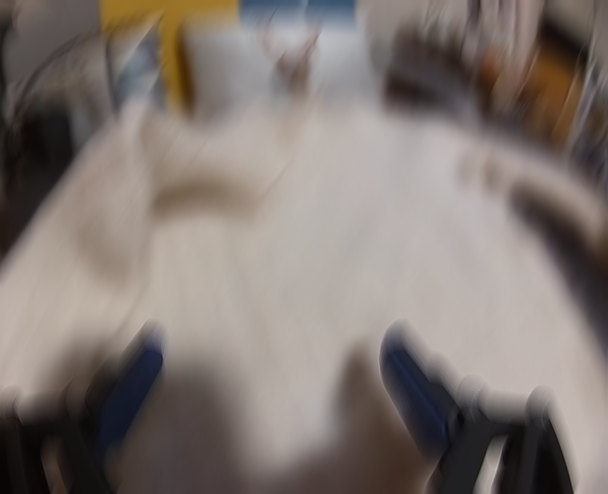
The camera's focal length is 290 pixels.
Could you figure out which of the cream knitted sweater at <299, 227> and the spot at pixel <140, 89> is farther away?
The spot at pixel <140, 89>.
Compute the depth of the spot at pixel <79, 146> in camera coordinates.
506 millimetres.
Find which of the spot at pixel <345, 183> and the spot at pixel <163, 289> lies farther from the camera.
The spot at pixel <345, 183>.
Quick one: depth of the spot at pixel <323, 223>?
187 millimetres.
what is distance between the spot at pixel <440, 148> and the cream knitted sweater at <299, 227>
192 millimetres.
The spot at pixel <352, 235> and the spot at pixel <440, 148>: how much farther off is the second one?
82 millimetres.
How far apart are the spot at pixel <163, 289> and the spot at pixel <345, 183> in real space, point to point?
149 millimetres.
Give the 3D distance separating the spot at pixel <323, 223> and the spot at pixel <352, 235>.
21 millimetres.
